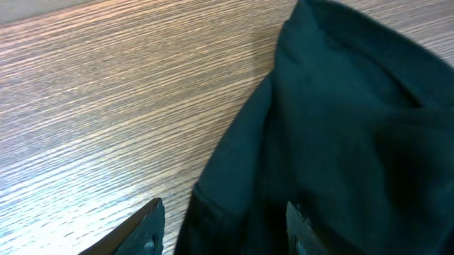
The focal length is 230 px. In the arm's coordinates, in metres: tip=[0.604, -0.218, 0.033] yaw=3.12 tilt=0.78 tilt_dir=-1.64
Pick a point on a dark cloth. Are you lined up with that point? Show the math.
Dark cloth: at (336, 144)
Going straight down, the gripper lands at: (223, 208)
Gap right in the image ~ 0.067 m
Gap up in the image ~ 0.036 m
Image right, in the arm's axes = (cos(yaw), sin(yaw)) = (cos(3.12), sin(3.12)) = (-1.000, 0.022)
Image up, in the arm's axes = (-sin(yaw), cos(yaw)) = (-0.022, -1.000)
Move = gap right * image right + gap up * image up = 0.067 * (-1.000, 0.022) + 0.036 * (-0.022, -1.000) = (-0.068, -0.035) m
Goal = tip + move = (0.604, -0.218) + (-0.068, -0.035) = (0.536, -0.253) m
Distance to move = sqrt((-0.068)**2 + (-0.035)**2) = 0.076 m
Lined up (within 0.02 m)? 0.076 >= 0.02, so no
